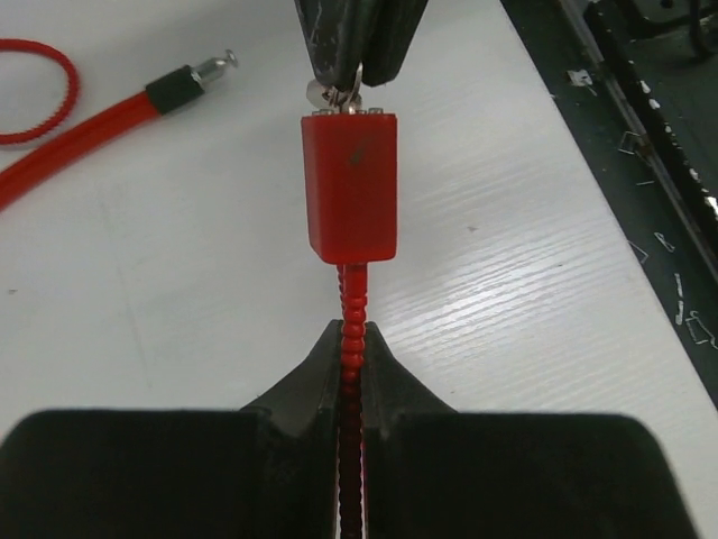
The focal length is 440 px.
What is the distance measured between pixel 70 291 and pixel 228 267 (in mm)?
81

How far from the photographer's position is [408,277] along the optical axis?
0.210 m

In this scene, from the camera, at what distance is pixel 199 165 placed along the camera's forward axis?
226 mm

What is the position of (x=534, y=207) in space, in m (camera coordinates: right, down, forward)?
(0.085, -0.034, 0.215)

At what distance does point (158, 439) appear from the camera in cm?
3.3

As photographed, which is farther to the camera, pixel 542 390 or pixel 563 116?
pixel 563 116

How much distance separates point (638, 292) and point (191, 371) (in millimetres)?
215

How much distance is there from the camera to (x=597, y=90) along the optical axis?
243mm

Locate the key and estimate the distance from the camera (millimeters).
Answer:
(337, 92), 93 millimeters

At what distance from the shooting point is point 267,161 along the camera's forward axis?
0.225 meters

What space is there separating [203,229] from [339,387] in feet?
0.507

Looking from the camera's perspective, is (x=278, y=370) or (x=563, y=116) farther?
(x=563, y=116)

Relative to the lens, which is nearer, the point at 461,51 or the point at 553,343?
the point at 553,343

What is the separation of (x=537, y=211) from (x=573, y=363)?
0.243ft

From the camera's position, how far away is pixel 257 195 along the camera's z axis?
22.2cm

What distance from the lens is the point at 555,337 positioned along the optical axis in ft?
0.663

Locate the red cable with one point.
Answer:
[352,286]

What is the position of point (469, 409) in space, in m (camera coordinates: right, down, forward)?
(0.049, 0.061, 0.198)

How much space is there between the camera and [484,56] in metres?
0.232
